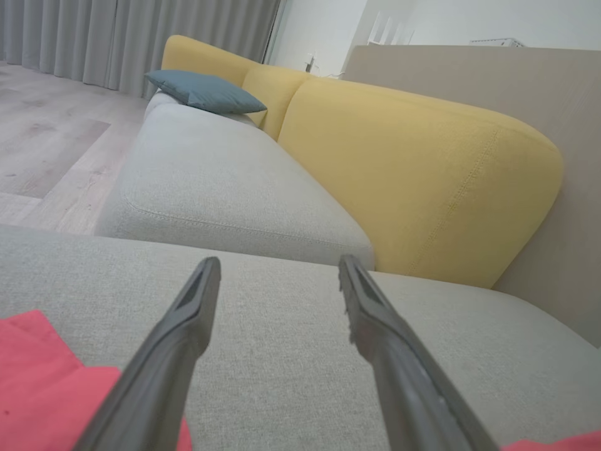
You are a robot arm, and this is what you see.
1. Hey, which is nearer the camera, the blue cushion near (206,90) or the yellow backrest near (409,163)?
The yellow backrest.
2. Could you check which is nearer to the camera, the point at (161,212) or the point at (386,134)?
The point at (161,212).
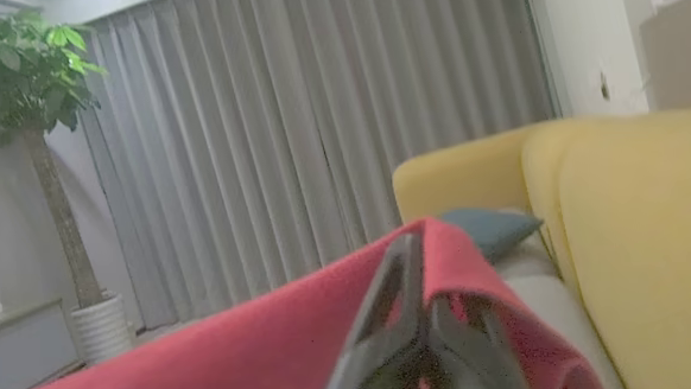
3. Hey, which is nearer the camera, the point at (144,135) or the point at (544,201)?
The point at (544,201).
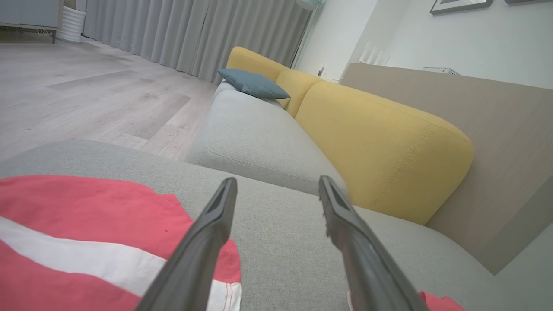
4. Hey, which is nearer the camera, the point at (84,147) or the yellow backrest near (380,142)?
The point at (84,147).
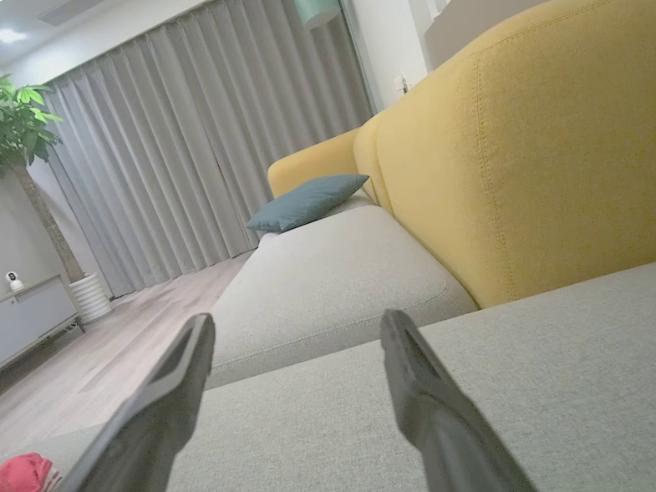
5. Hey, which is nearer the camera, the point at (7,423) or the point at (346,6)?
The point at (7,423).
